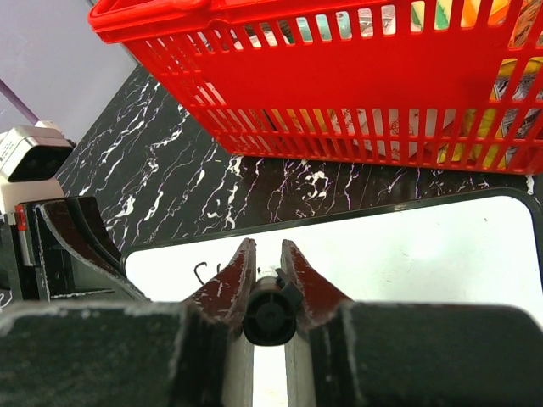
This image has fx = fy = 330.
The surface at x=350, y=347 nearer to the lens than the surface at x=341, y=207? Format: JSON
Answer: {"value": true}
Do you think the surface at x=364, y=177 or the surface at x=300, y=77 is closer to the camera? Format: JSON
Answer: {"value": "surface at x=300, y=77"}
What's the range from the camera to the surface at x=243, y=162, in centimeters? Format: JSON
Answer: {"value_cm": 48.7}
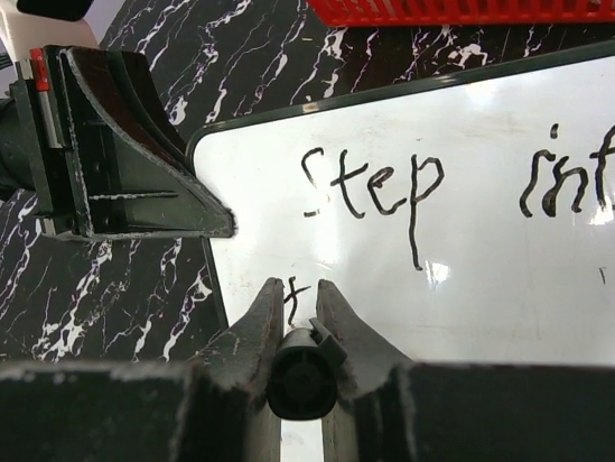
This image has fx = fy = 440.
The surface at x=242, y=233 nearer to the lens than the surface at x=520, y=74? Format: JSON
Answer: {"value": false}
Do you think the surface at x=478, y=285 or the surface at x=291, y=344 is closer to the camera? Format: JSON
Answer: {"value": "surface at x=291, y=344"}
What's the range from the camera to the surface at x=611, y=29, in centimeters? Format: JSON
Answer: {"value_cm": 30.4}
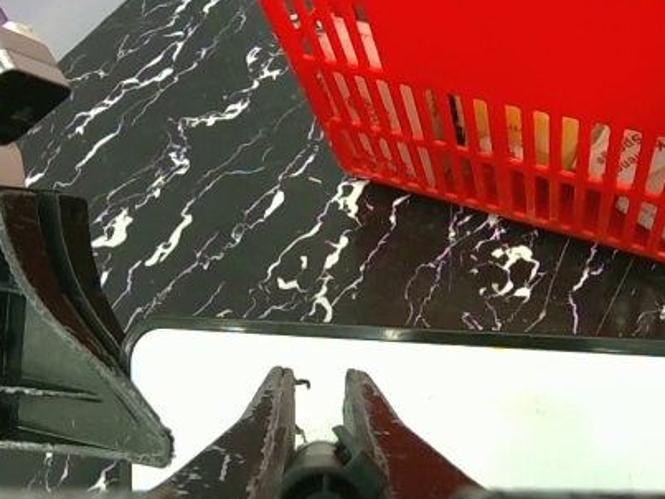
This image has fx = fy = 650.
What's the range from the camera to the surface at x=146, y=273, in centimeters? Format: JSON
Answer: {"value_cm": 47.4}
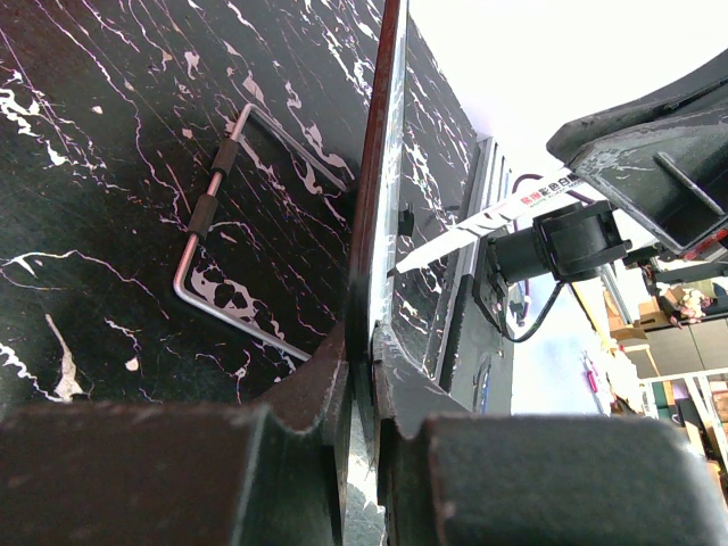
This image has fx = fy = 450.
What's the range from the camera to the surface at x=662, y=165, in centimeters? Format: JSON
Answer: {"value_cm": 18.4}
